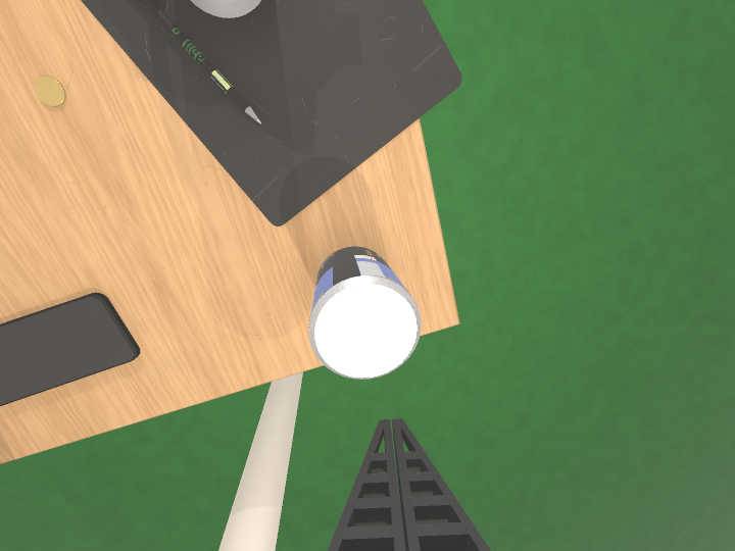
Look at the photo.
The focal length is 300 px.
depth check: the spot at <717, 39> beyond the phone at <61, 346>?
yes
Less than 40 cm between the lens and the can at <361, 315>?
yes
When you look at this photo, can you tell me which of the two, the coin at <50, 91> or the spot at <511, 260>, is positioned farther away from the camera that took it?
the spot at <511, 260>
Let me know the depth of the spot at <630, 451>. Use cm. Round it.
134 cm
